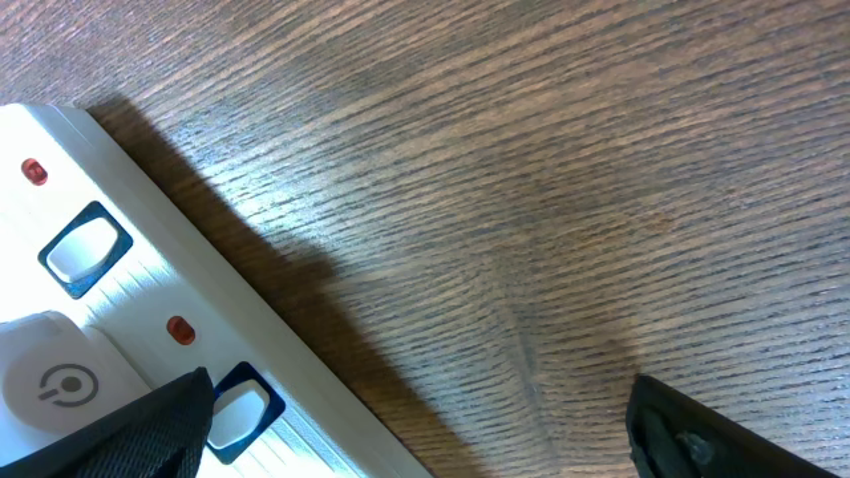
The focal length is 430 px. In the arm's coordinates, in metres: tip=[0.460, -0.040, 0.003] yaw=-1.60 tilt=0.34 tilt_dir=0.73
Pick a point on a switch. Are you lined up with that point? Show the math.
Switch: at (85, 248)
Spot straight below the gripper: (434, 363)
Gap right in the picture ≈ -0.084 m
Gap up in the picture ≈ 0.029 m
Picture right, in the arm's axes = (cos(yaw), sin(yaw)) = (cos(-1.60), sin(-1.60)) = (-0.029, -1.000)
Picture up, in the arm's axes = (-sin(yaw), cos(yaw)) = (1.000, -0.029)
Move = gap right × picture right + gap up × picture up = -0.084 × (-0.029, -1.000) + 0.029 × (1.000, -0.029) = (0.031, 0.083) m
Target = tip + move = (0.460, -0.040) + (0.031, 0.083) = (0.491, 0.043) m
Length of the move = √(0.031² + 0.083²) = 0.089 m
Lined up (within 0.02 m)? 0.089 ≥ 0.02, so no
